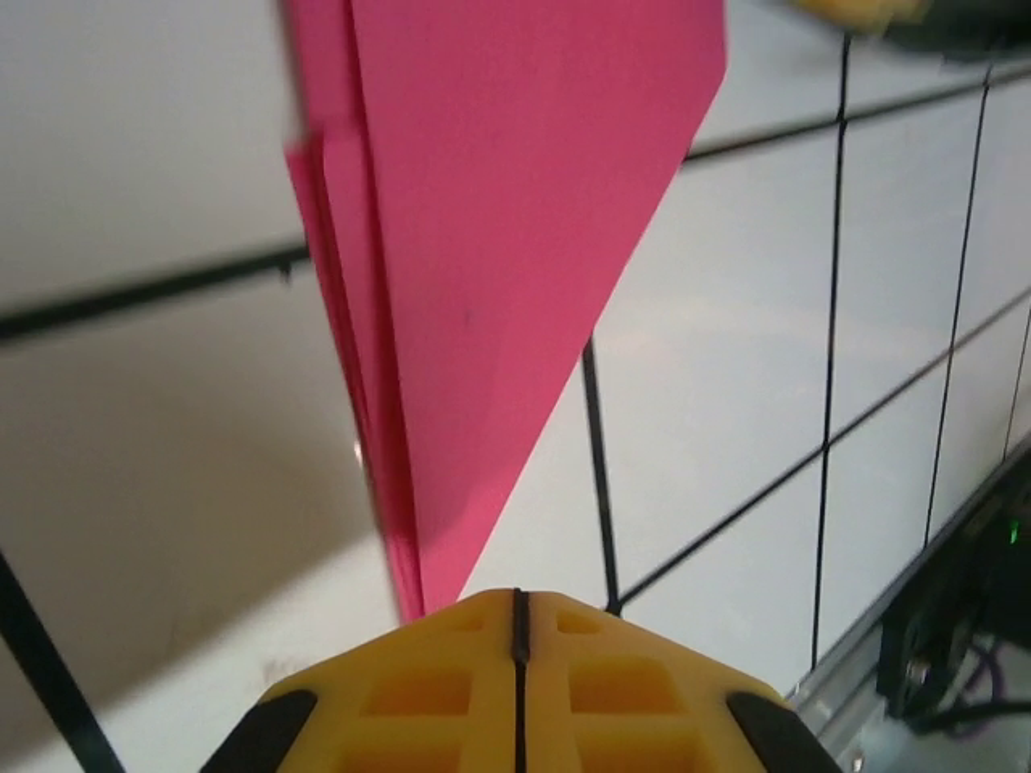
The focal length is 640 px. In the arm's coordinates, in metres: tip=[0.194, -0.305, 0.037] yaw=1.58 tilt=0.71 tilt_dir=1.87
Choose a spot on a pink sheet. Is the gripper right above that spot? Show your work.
Pink sheet: pixel (500, 145)
Going straight down, the gripper lands at: (422, 547)
Error right in the image ≈ 0.018 m
Error up in the image ≈ 0.069 m
Image right, in the arm's axes = (cos(yaw), sin(yaw)) = (cos(1.58), sin(1.58)) = (-0.009, 1.000)
Image up, in the arm's axes = (-sin(yaw), cos(yaw)) = (-1.000, -0.009)
Move = error right × image right + error up × image up = 0.018 × (-0.009, 1.000) + 0.069 × (-1.000, -0.009) = (-0.069, 0.017) m
New position = tip + move = (0.194, -0.305) + (-0.069, 0.017) = (0.125, -0.288) m
Distance to move = √((-0.069)² + 0.017²) = 0.071 m
Lined up (within 0.02 m)? 0.071 ≥ 0.02, so no
